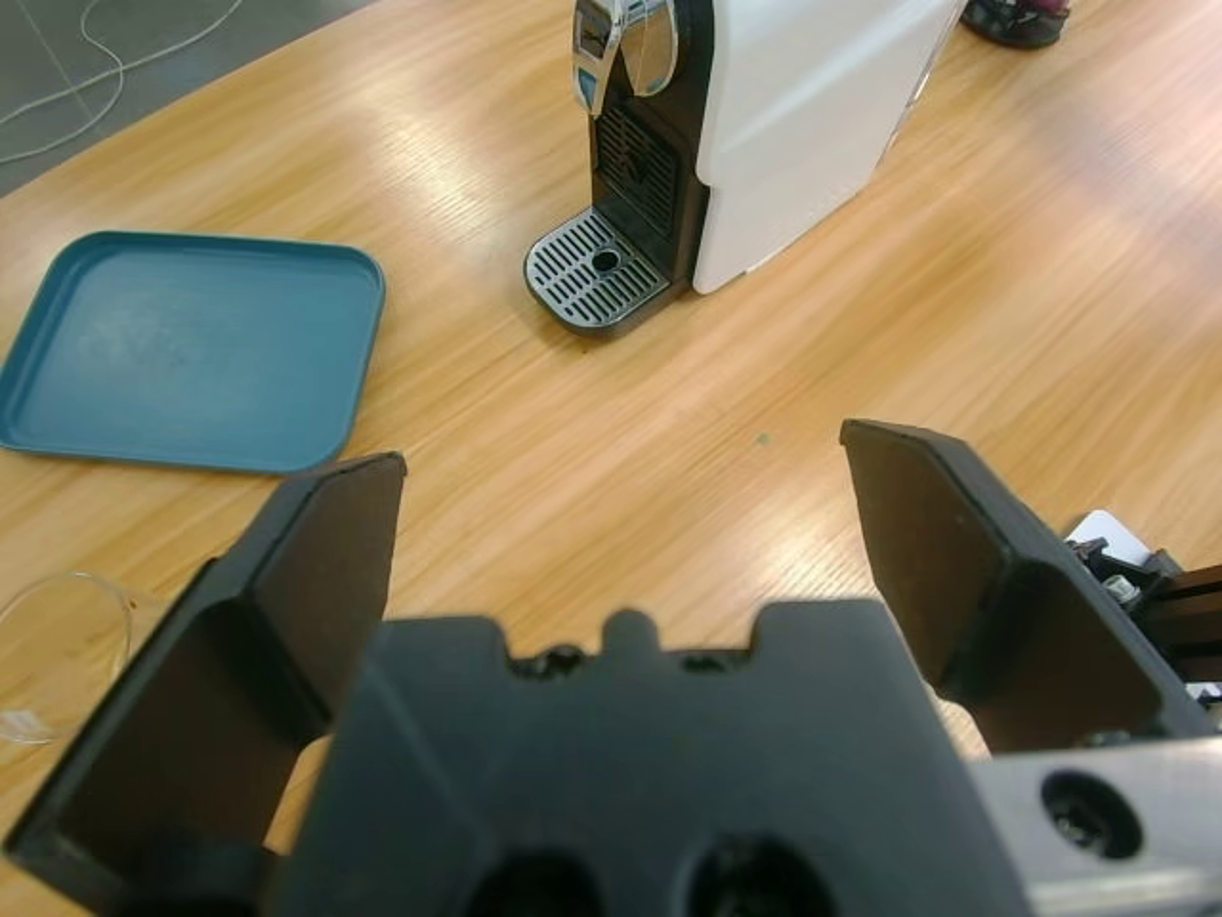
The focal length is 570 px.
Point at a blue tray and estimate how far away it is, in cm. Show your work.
Location: (205, 352)
Endpoints: (17, 335), (367, 364)
Size in pixels = √((367 − 17)² + (364 − 335)²) = 351 px
Real size ≈ 24.1 cm
Depth = focal length × real size / size in pixels = 570 × 24.1 / 351 = 39.1 cm
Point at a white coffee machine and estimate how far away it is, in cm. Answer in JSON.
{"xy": [745, 115], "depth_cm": 27.3}
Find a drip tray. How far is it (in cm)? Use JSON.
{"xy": [587, 272], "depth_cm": 38.0}
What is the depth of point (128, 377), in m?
0.370
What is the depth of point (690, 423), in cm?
37.4
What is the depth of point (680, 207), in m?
0.322
